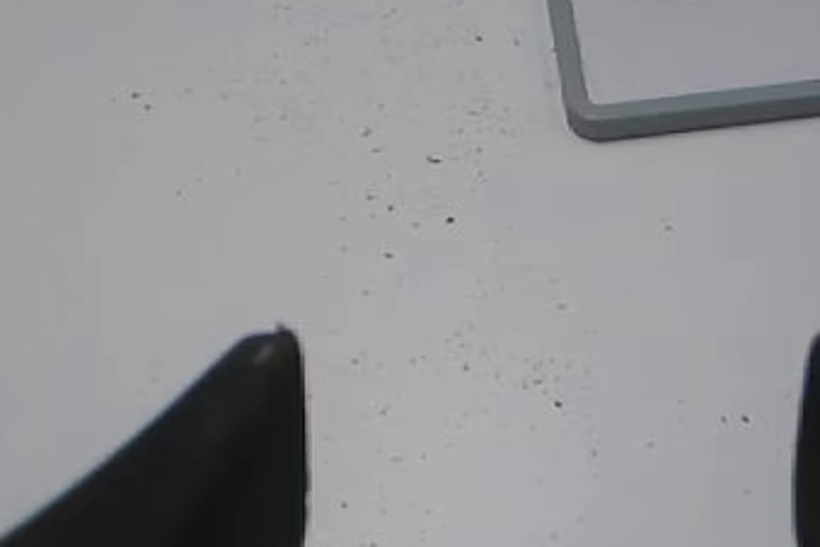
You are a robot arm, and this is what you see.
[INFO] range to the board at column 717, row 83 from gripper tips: 306 millimetres
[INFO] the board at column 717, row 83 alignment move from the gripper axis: right: 62 millimetres; down: 65 millimetres
